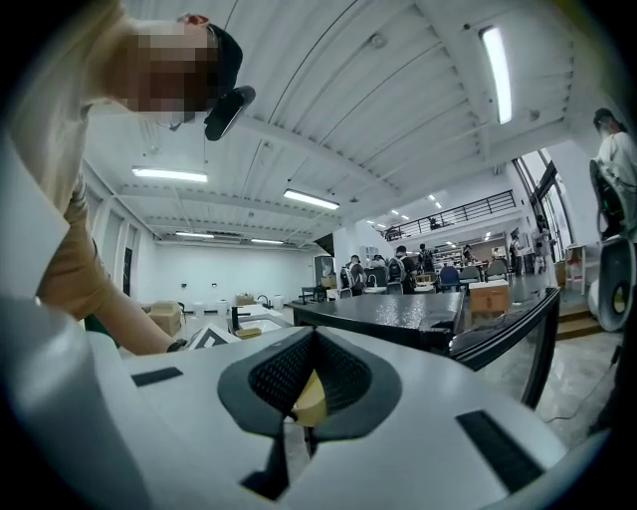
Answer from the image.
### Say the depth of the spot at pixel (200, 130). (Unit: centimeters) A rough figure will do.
~131cm

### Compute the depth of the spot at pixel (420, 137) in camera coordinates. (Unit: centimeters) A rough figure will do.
~161cm

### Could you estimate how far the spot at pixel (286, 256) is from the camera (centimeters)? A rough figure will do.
~552cm

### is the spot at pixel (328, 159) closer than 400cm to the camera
Yes

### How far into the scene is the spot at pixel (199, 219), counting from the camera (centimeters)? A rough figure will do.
~372cm

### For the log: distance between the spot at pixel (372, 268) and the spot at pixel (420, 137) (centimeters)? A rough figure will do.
~291cm

